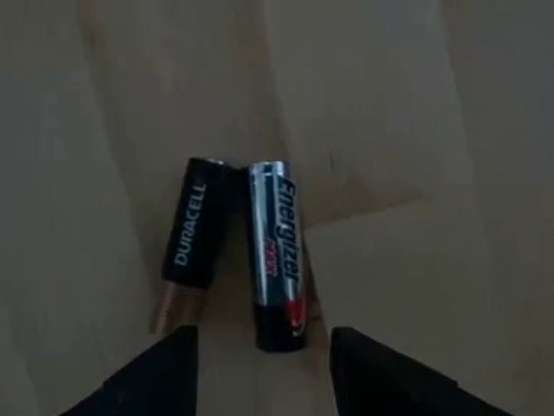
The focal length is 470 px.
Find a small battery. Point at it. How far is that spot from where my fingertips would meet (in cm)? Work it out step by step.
Where the fingertips would meet: pixel (268, 340), depth ~ 10.9 cm
Small battery: pixel (274, 229), depth ~ 11.0 cm
Forward = object depth - fingertip depth = 11.0 - 10.9 = 0.1 cm
Right of the fingertips ~ 0.2 cm
Down from the fingertips ~ -2.6 cm
Straight-line distance = sqrt(forward**2 + right**2 + down**2) = sqrt(0.1**2 + 0.2**2 + (-2.6)**2) = 2.6 cm
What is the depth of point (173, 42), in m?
0.121
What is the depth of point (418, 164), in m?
0.117
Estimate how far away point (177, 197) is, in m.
0.127
